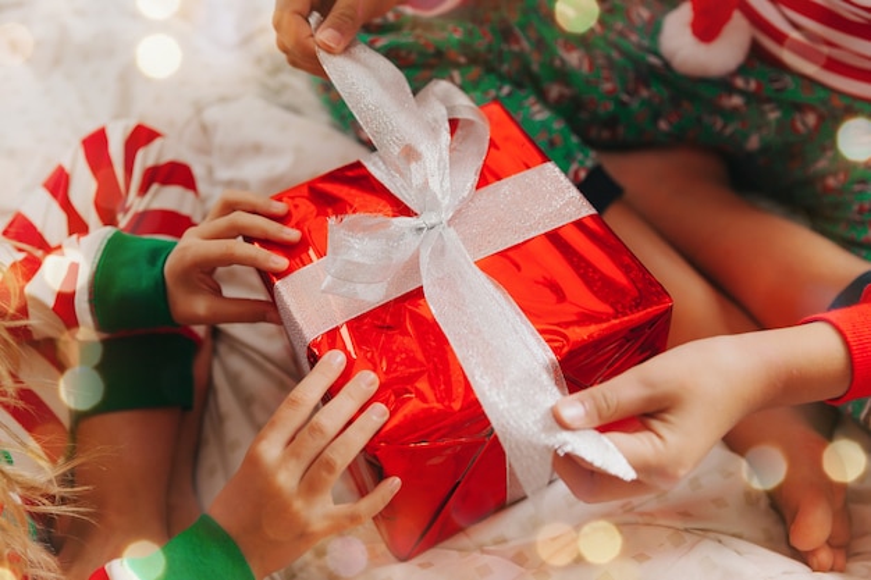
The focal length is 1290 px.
Question: Confirm or deny: the red gift box at (426, 366) is wider than 400 mm. (Y/N)
Answer: N

Question: real length of the ribbon tail at (507, 365)? Answer in mm.
Answer: Approximately 179 mm

Question: Let me know the depth of the ribbon tail at (507, 365). Answer in mm.
Answer: Approximately 738 mm

